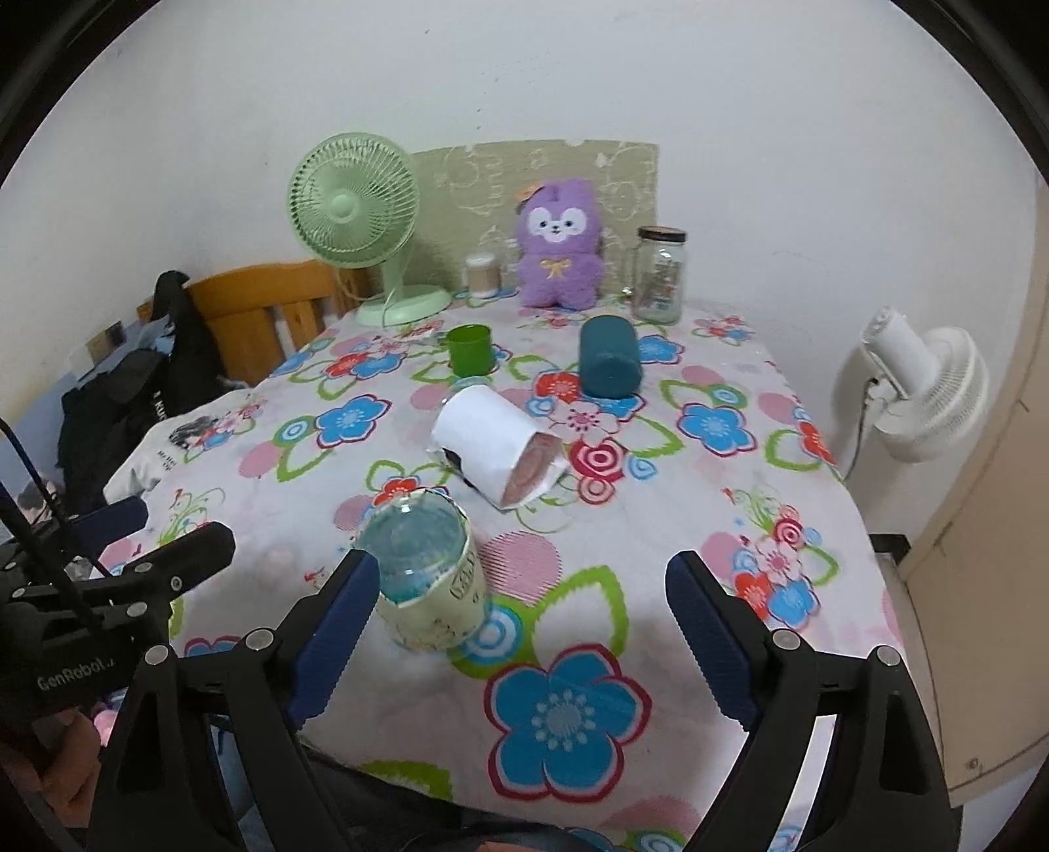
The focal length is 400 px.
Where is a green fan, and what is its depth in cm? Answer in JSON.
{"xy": [355, 187], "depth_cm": 44.1}
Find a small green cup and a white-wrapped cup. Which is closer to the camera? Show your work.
Small green cup: at (471, 356), depth ≈ 43.9 cm
White-wrapped cup: at (511, 459), depth ≈ 25.4 cm
Comparison: 25.4 < 43.9
Answer: white-wrapped cup
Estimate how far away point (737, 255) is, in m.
0.589
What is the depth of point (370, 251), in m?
0.525
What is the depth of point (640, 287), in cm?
54.4
